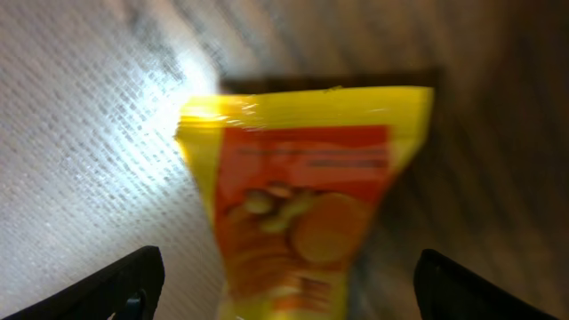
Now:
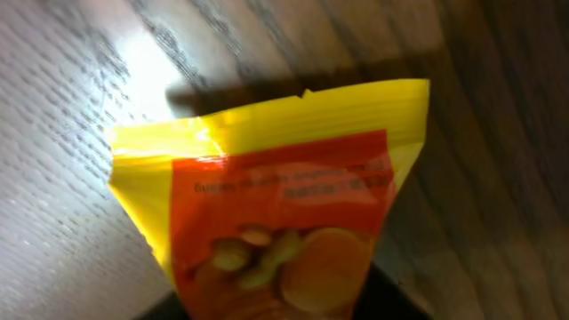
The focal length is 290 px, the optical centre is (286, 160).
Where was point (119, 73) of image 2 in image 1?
[176, 79]
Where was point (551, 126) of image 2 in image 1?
[520, 138]
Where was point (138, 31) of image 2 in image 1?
[194, 49]
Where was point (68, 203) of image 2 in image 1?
[121, 181]
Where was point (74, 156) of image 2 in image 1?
[132, 142]
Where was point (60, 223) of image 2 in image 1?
[112, 199]
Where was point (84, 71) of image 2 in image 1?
[151, 76]
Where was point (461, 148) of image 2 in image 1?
[444, 153]
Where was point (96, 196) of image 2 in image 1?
[144, 177]
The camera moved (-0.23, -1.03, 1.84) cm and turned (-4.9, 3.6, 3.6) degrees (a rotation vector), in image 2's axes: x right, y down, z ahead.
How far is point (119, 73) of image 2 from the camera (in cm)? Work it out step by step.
Match in image 1: (176, 79)
Lens distortion: small
Corrected for the turn = (176, 79) rotated by (4.9, -3.6, -3.6) degrees = (145, 57)
Disparity in x = 145 − 119 = 26 px
Pixels from centre = 145 − 286 = -141 px
Depth = (focal length × move right − pixels from centre × move ahead) / disparity = (290 × (-0.23) − (-141) × 1.84) / 26 = (-66.7 − (-259.44)) / 26 = 192.74 / 26 = 7.4 cm
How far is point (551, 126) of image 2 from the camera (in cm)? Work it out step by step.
Match in image 1: (520, 138)
Lens distortion: small
Corrected for the turn = (520, 138) rotated by (4.9, -3.6, -3.6) degrees = (491, 101)
Disparity in x = 491 − 551 = -60 px
Pixels from centre = 491 − 286 = 205 px
Depth = (focal length × move right − pixels from centre × move ahead) / disparity = (290 × (-0.23) − 205 × 1.84) / (-60) = (-66.7 − 377.2) / (-60) = -443.9 / (-60) = 7.4 cm
